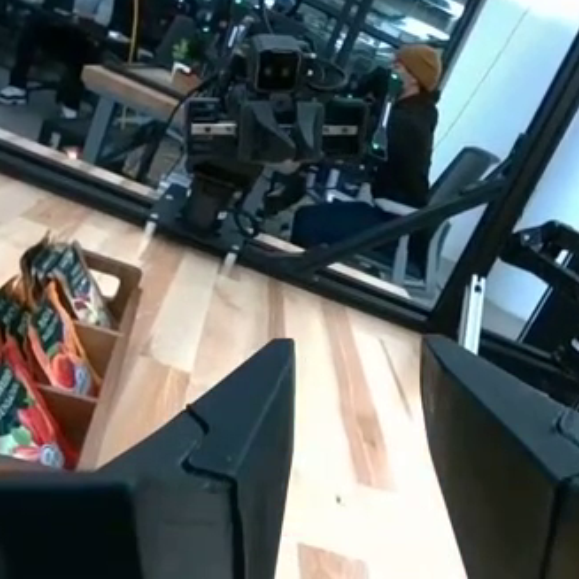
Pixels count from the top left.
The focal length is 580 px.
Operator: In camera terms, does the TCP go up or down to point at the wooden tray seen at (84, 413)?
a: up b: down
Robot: b: down
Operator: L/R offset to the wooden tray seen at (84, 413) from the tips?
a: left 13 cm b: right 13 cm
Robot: a: left 13 cm
